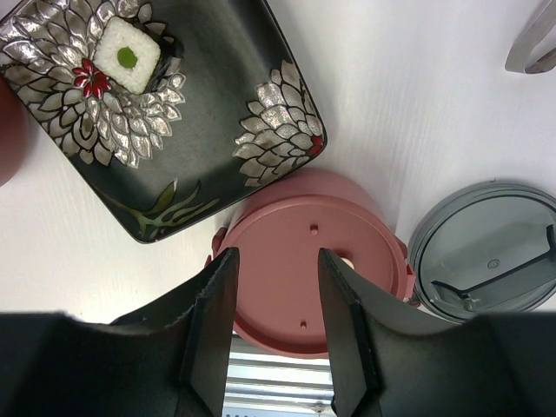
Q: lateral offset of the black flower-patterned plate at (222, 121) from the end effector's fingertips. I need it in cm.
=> Centering the tool tip on the black flower-patterned plate at (222, 121) calls for a sideways translation of 4.4 cm left.
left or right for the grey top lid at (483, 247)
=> Compared with the jaws, the grey top lid at (483, 247) is off to the right.
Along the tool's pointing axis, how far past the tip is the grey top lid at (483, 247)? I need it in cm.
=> For the fingertips to be even with the grey top lid at (483, 247), the arm must advance 8.8 cm.
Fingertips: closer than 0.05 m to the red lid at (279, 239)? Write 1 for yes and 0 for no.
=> 0
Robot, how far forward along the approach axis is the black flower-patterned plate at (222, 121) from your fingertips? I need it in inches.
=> Counting only the direction the gripper points, the black flower-patterned plate at (222, 121) is ahead of the jaw tips by 5.8 in.
